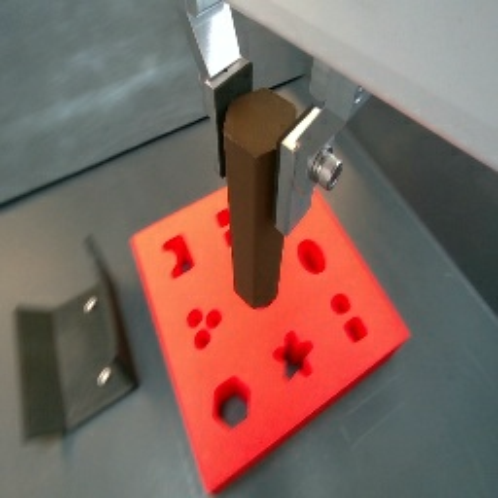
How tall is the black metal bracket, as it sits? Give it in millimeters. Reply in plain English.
The black metal bracket rises 67 millimeters from the work surface.
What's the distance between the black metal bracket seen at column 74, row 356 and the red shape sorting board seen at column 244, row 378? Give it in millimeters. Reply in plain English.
Between the black metal bracket seen at column 74, row 356 and the red shape sorting board seen at column 244, row 378, the distance is 203 millimeters.
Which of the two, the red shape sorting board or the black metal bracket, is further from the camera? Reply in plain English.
As for the red shape sorting board and the black metal bracket, the farther away is the black metal bracket.
